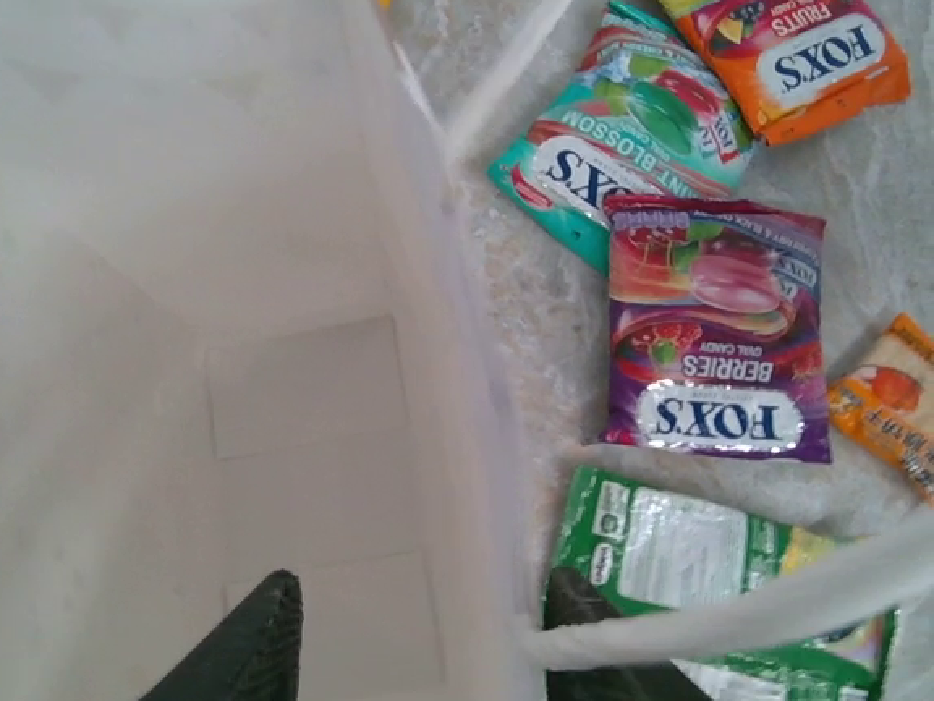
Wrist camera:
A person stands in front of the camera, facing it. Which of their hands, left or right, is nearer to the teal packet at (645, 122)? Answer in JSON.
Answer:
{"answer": "left"}
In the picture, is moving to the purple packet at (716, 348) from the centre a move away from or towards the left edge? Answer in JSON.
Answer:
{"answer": "away from"}
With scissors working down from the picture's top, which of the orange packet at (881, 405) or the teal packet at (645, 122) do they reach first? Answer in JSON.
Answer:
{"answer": "the teal packet"}
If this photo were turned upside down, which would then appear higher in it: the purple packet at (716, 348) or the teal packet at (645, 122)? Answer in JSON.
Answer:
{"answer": "the purple packet"}
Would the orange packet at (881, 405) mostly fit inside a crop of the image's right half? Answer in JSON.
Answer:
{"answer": "yes"}
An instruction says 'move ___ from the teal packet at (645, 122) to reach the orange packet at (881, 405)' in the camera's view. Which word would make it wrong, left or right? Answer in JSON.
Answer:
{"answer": "left"}
